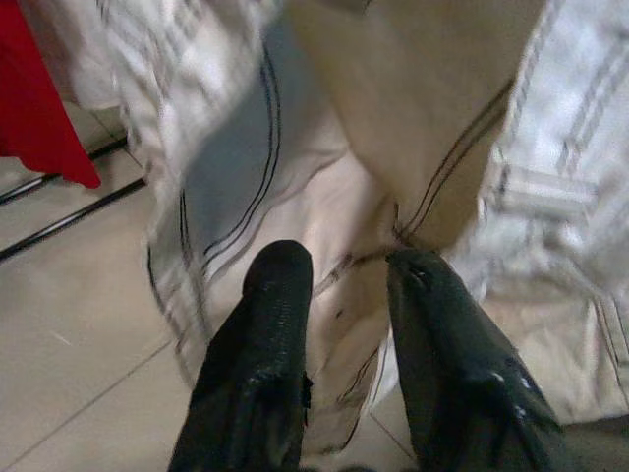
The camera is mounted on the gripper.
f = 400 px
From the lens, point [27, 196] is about 89.5 centimeters away.
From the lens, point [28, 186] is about 89.8 centimeters away.
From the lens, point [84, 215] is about 88.0 centimeters away.
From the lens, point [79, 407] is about 69.4 centimeters away.
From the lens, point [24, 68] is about 54.9 centimeters away.
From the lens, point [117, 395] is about 70.6 centimeters away.
